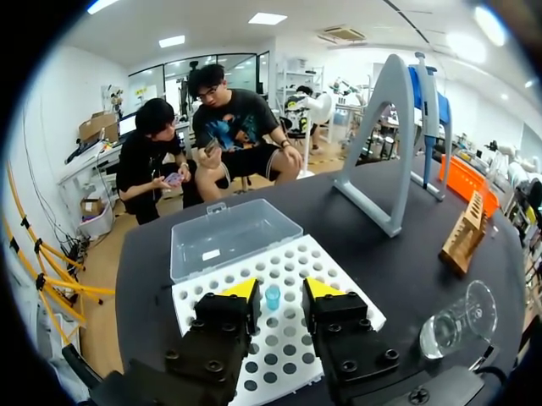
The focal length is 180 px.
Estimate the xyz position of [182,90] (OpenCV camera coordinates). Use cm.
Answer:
(-149.5, -186.2, 199.9)

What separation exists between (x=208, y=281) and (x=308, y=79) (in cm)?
521.3

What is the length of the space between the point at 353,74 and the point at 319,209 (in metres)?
6.253

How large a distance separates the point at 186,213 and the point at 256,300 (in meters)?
0.244

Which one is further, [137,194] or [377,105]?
[137,194]

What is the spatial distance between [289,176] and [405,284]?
3.446ft

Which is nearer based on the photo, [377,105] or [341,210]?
[377,105]

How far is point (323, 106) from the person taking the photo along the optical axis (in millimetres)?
1420

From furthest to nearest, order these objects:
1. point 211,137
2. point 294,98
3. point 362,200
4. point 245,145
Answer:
point 294,98, point 245,145, point 211,137, point 362,200

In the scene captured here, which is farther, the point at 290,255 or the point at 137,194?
the point at 137,194

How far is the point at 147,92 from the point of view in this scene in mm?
3160

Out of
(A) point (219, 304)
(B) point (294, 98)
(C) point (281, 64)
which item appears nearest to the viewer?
(A) point (219, 304)

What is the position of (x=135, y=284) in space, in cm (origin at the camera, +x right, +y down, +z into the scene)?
(-19.2, 9.7, 16.8)

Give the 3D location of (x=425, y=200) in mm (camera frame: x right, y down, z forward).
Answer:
(366, -29, 342)

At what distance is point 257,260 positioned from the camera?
140 mm

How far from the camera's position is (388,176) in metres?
0.420

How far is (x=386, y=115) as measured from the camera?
186.1cm

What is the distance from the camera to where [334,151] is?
2.735m

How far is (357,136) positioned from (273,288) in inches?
10.97

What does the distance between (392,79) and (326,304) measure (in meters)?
0.278

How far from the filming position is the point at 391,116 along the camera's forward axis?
188.5cm

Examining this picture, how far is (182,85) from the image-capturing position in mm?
1939

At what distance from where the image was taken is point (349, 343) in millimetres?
54
